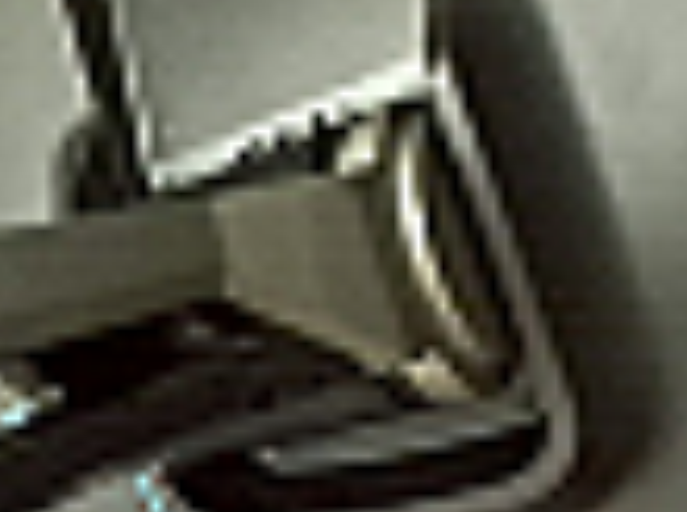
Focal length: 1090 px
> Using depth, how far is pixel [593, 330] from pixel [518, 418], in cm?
4.8 centimetres.
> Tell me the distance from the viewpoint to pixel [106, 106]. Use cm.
58.1 centimetres.
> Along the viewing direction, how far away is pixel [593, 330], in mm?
480 millimetres.
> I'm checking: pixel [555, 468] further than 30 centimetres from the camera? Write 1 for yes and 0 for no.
1
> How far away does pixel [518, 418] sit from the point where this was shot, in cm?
49.1 centimetres.
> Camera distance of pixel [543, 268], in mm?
485 millimetres.
